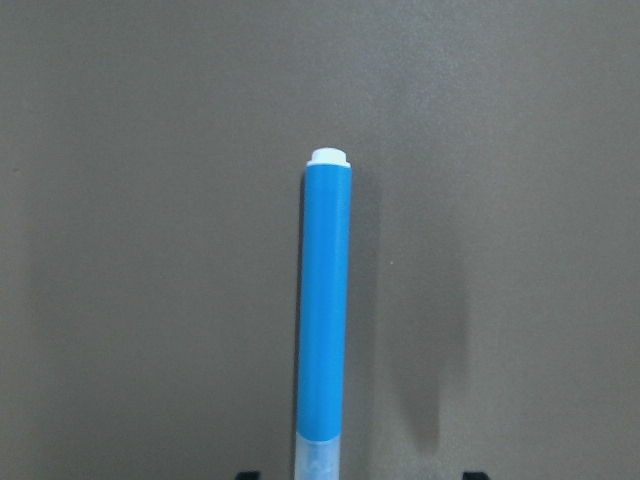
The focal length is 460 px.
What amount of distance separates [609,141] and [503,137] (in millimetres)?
40

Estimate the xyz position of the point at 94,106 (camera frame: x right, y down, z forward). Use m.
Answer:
(-0.081, -0.047, 0.165)

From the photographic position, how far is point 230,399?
0.17 metres

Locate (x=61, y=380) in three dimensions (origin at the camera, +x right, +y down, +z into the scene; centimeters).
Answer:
(-9.2, 5.1, 16.4)

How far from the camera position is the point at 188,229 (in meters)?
0.17

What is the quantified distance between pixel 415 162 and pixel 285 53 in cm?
6.2

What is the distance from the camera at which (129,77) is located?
0.17 m

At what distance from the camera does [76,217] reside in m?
0.17

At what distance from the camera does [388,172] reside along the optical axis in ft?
0.55

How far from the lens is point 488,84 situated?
17.0cm

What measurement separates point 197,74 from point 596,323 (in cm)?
17.3

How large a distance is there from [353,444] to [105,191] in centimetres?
12.8

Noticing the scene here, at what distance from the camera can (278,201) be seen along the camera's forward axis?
0.17 meters

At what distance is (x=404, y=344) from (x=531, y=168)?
8.0 centimetres

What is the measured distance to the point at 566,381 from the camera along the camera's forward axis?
0.17 metres

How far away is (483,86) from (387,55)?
0.122 ft

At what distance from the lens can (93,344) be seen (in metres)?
0.17

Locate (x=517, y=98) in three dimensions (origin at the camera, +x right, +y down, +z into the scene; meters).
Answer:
(0.073, -0.052, 0.171)
